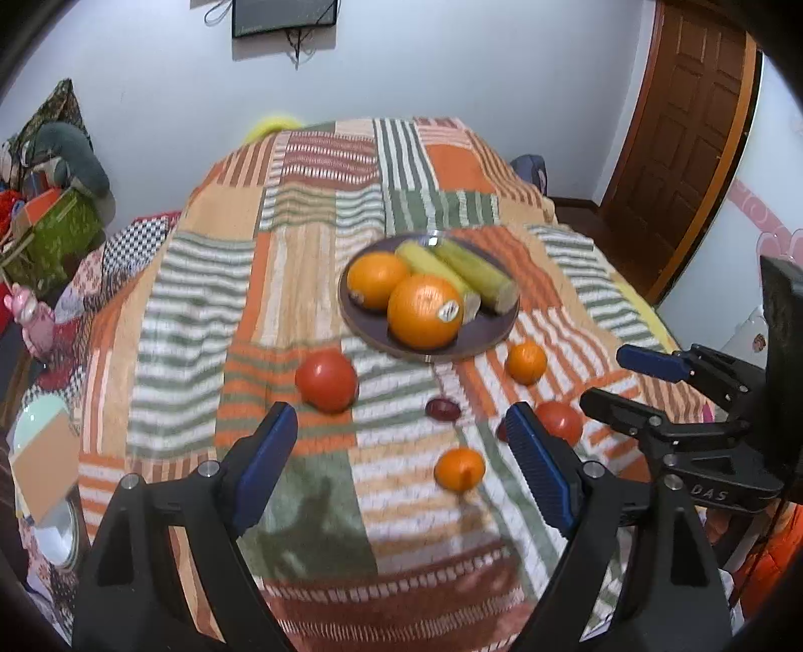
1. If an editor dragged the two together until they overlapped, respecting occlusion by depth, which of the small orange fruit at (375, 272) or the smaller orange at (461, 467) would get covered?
the small orange fruit
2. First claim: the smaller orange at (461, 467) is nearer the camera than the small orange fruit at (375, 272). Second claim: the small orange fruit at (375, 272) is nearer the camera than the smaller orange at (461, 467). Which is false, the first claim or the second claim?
the second claim
